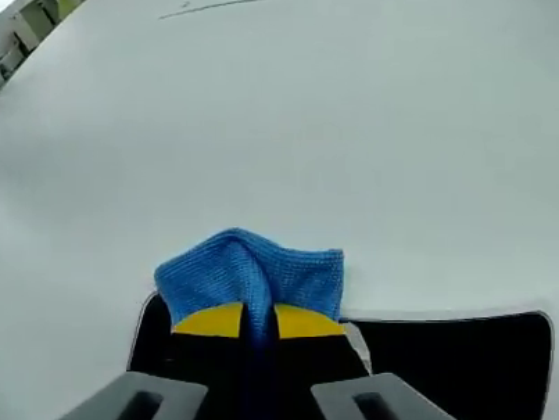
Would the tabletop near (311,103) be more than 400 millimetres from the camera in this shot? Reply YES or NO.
NO
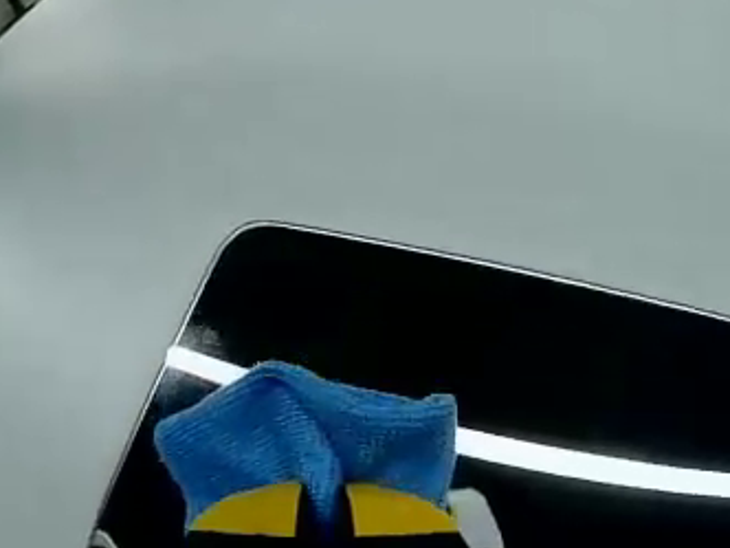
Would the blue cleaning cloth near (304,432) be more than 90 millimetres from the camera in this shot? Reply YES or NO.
YES
